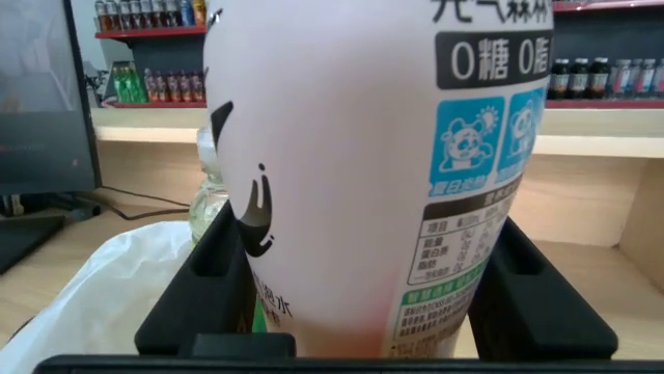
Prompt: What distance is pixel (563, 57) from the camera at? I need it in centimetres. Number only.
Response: 163.3

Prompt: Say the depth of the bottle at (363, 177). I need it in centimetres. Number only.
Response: 5.7

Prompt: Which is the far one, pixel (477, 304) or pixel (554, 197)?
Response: pixel (554, 197)

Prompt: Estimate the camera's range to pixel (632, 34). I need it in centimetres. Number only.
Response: 152.5

